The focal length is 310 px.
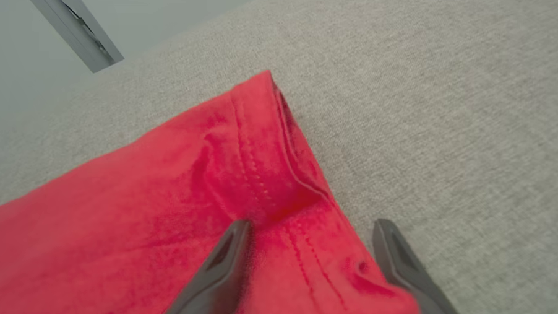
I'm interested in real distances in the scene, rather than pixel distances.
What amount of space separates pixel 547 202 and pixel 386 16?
12.6 centimetres

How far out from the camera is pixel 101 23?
58.8 cm

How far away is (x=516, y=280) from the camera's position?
0.209ft

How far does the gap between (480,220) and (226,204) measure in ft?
0.247

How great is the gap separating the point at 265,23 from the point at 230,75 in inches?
2.48

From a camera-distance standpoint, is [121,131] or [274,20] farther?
[274,20]

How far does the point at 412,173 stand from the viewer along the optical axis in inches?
3.62

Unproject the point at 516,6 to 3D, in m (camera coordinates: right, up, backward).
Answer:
(0.110, 0.070, -0.139)

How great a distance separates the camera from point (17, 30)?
56.0 centimetres

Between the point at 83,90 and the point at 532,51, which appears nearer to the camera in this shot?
the point at 532,51

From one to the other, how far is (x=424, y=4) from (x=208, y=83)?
122 millimetres

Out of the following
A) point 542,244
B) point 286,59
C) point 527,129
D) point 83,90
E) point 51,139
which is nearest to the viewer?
point 542,244

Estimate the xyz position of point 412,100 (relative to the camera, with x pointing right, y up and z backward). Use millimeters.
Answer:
(50, 21, -114)

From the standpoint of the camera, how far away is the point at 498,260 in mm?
68

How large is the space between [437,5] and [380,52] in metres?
0.048

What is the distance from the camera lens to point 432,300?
63 mm

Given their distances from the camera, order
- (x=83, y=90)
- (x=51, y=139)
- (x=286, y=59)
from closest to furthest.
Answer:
(x=286, y=59) < (x=51, y=139) < (x=83, y=90)

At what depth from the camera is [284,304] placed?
0.246 feet

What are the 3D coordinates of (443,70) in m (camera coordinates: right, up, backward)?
(0.065, 0.034, -0.121)

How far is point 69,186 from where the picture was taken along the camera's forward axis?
13.5 cm

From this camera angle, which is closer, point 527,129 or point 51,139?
point 527,129

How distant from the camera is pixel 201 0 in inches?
23.76

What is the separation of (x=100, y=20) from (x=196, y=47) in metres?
0.465
